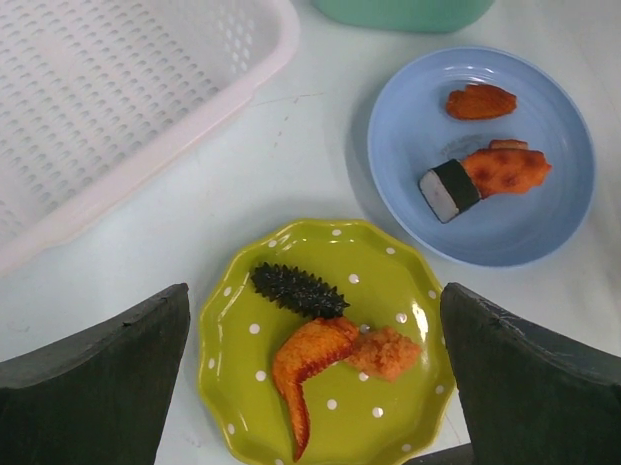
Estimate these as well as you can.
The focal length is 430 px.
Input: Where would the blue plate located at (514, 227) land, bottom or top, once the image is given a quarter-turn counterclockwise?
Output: Top
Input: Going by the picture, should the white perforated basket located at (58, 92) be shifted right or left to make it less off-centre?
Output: Right
